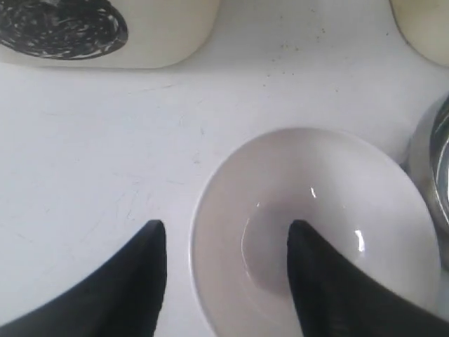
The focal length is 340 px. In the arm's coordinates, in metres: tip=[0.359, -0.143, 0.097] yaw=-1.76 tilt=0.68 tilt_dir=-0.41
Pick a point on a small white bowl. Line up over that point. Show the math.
Small white bowl: pixel (325, 178)
Going straight down, the gripper lands at: (211, 249)
Error right in the image ≈ 0.067 m
Error up in the image ≈ 0.039 m
Image right, in the arm's axes = (cos(yaw), sin(yaw)) = (cos(-1.76), sin(-1.76)) = (-0.188, -0.982)
Image up, in the arm's axes = (-sin(yaw), cos(yaw)) = (0.982, -0.188)
Move = error right * image right + error up * image up = 0.067 * (-0.188, -0.982) + 0.039 * (0.982, -0.188) = (0.026, -0.073) m
New position = tip + move = (0.359, -0.143) + (0.026, -0.073) = (0.385, -0.216) m
Length of the move = sqrt(0.026^2 + (-0.073)^2) = 0.077 m
Lined up to begin with (within 0.02 m)? 0.077 >= 0.02, so no
